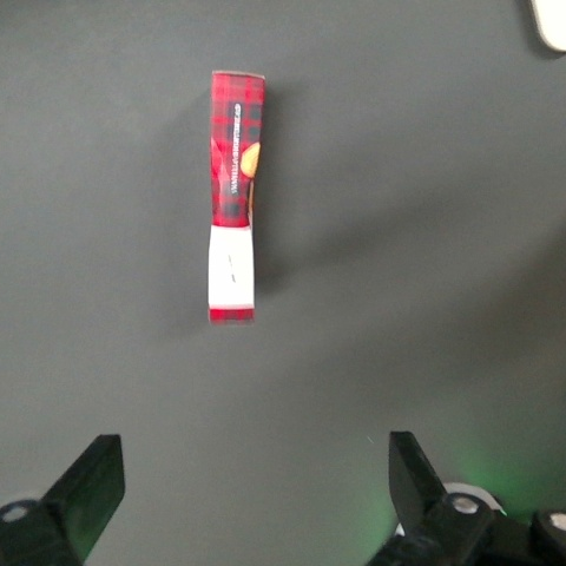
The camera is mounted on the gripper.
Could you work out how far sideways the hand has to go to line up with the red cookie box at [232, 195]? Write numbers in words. thirty millimetres to the left
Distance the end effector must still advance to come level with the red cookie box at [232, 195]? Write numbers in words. two hundred twenty-five millimetres
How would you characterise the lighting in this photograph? Rather dim, with soft shadows
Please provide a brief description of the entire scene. A narrow package with a red and black plaid pattern and a white section lies on a plain grey surface. Two dark gripper fingers extend into view from the bottom corners, with a green glow near the one on the right. Part of a pale object with a rounded corner is visible at the upper right edge.
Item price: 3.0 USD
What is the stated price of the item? The stated price of the item is 3.0 USD.
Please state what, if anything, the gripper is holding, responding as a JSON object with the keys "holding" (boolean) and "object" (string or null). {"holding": false, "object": null}
